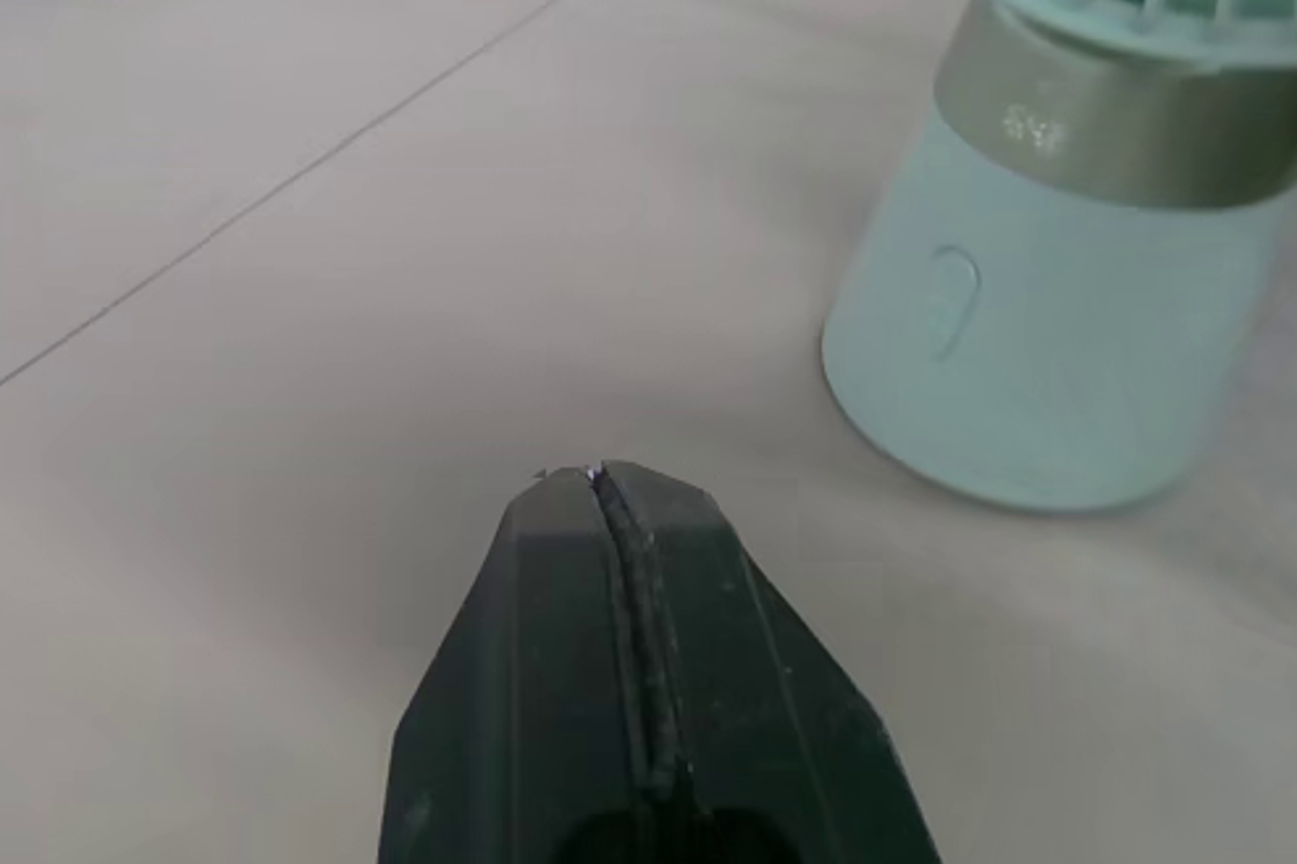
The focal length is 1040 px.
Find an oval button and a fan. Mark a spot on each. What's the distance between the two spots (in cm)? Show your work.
Oval button: pixel (956, 279), depth: about 18.6 cm
Fan: pixel (1051, 292), depth: about 17.7 cm
Offset in the image plane: about 1.3 cm
Depth offset = 18.6 - 17.7 = 0.9 cm
Total distance = sqrt(offset in the image plane^2 + depth offset^2) = sqrt(1.3^2 + 0.9^2) = 1.6 cm
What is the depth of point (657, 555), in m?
0.073
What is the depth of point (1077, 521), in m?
0.201
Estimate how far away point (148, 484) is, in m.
0.203
